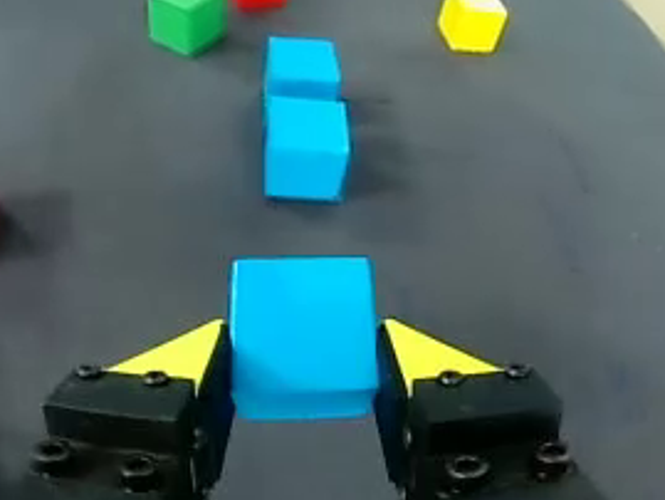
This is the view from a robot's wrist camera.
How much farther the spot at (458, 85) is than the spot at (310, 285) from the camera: 6.8 in.
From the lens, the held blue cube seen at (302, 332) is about 4.0 in away.
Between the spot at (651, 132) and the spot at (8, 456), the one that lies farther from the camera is the spot at (651, 132).
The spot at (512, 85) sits 11.3 in from the camera.
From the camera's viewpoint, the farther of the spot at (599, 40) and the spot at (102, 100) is the spot at (599, 40).
